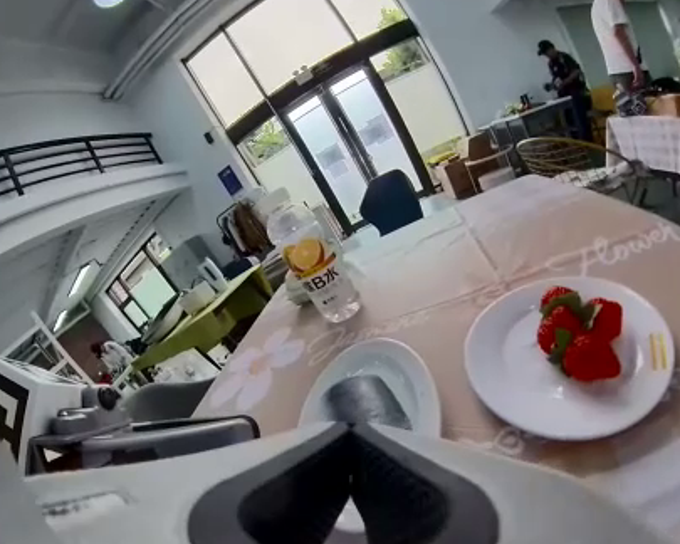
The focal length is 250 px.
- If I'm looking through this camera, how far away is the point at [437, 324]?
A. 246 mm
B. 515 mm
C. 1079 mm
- A.
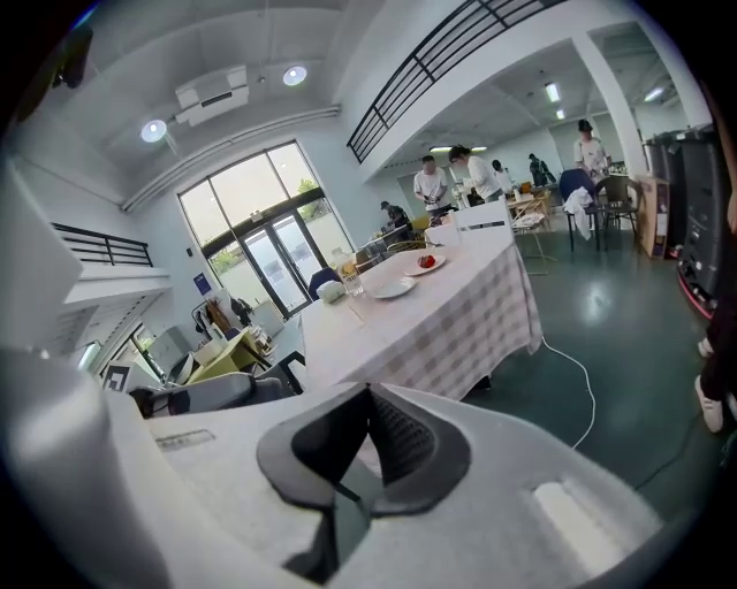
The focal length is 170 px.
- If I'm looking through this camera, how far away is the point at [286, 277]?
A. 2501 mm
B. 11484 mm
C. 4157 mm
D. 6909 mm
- C.
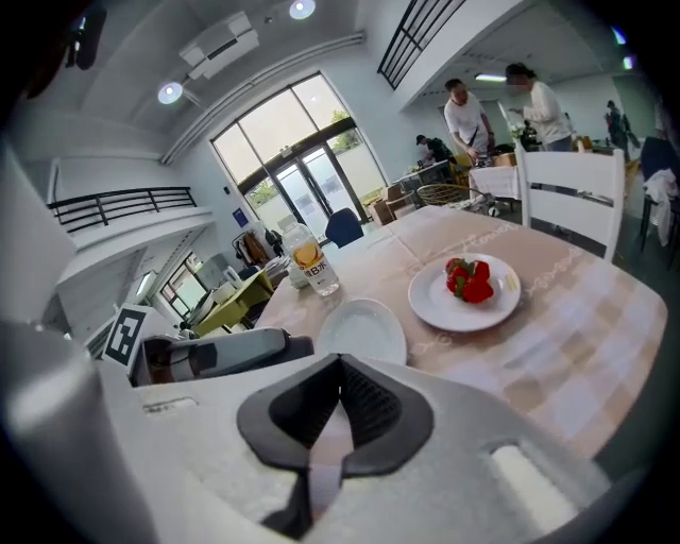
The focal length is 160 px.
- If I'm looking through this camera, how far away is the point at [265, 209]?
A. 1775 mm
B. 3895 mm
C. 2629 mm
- B.
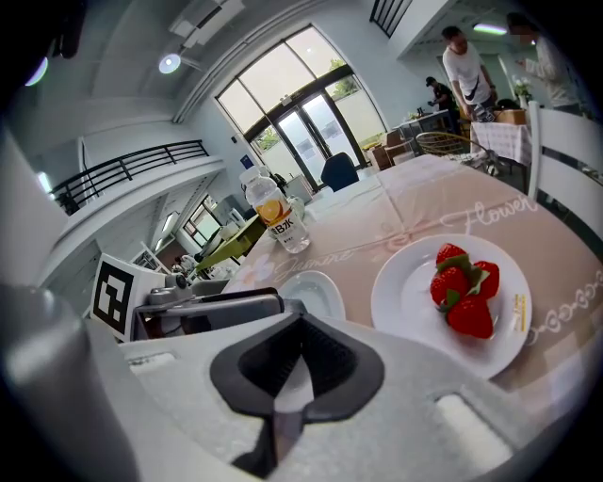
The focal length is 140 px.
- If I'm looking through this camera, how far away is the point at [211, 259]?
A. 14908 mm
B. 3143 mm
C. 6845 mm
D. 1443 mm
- D.
